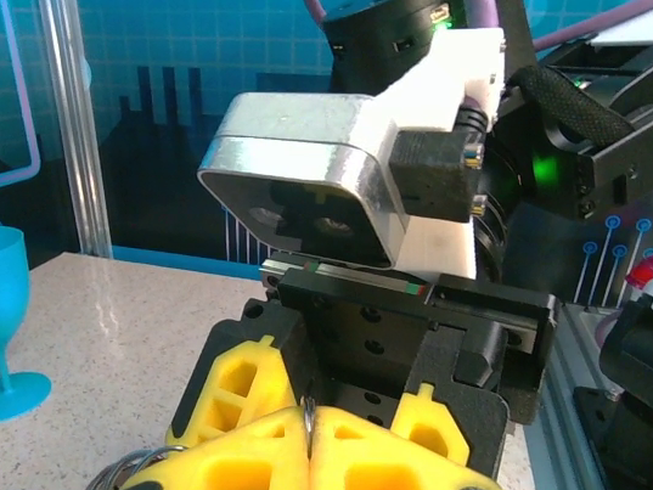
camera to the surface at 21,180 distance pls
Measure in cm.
~68.1 centimeters.

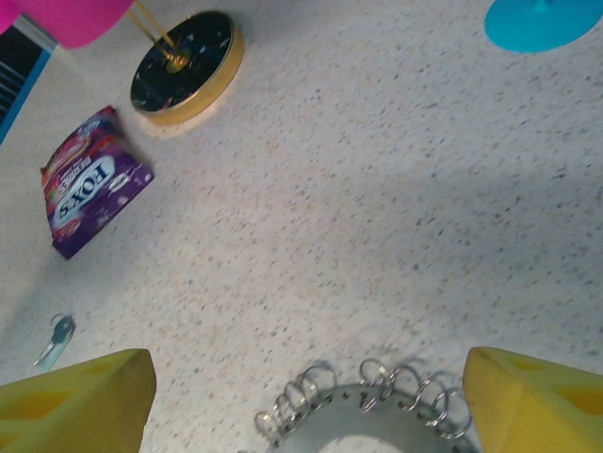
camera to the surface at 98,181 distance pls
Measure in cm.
~40.0 centimeters.

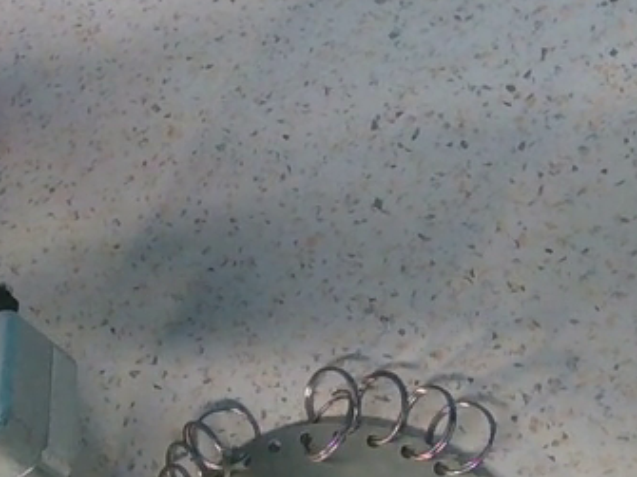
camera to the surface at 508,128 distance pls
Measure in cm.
~25.7 centimeters.

